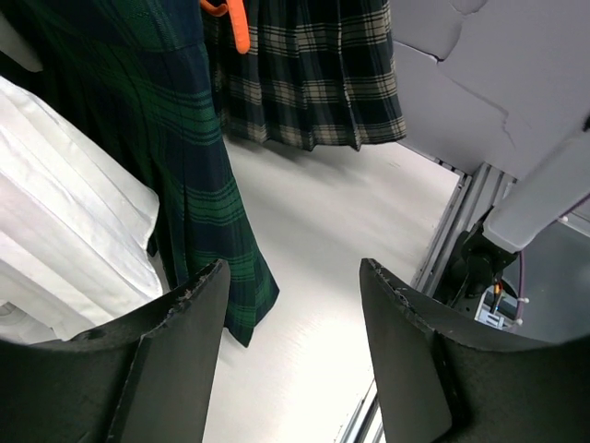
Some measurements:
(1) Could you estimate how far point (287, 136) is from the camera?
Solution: About 0.700 m
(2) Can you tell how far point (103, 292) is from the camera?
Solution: About 0.262 m
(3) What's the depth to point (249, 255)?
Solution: About 0.390 m
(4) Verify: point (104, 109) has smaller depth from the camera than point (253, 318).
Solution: Yes
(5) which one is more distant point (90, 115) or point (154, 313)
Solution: Point (90, 115)
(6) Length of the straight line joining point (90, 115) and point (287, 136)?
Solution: About 0.388 m
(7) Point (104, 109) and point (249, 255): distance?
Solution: About 0.199 m
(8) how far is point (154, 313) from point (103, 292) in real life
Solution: About 0.202 m
